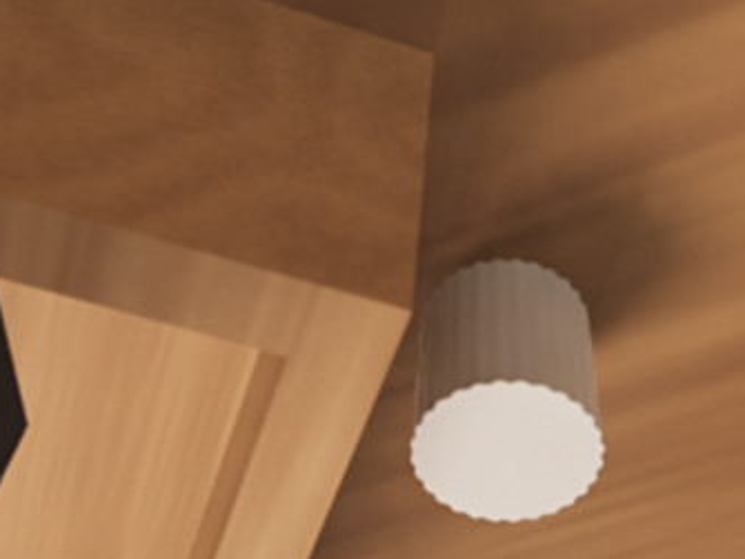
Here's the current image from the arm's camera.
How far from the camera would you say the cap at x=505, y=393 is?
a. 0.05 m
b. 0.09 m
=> b. 0.09 m
